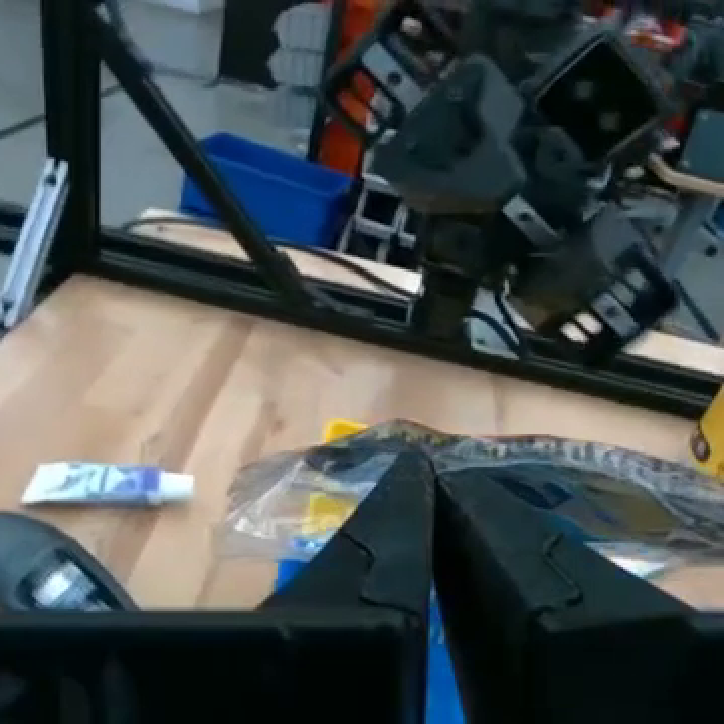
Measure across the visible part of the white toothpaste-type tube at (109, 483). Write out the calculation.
Real size ≈ 10.1 cm
Endpoints: (29, 483), (192, 485)
Apparent size = √((192 - 29)² + (485 - 483)²) = 163 px
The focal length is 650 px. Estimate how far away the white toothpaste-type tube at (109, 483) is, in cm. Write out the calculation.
Distance = focal length · real size / apparent size = 650 · 10.1 / 163 = 40.3 cm
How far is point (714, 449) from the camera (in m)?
0.528
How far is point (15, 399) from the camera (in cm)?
47.0
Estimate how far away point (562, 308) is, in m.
0.273
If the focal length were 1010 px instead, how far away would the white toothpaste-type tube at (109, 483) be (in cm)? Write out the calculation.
Distance = focal length · real size / apparent size = 1010 · 10.1 / 163 = 62.6 cm
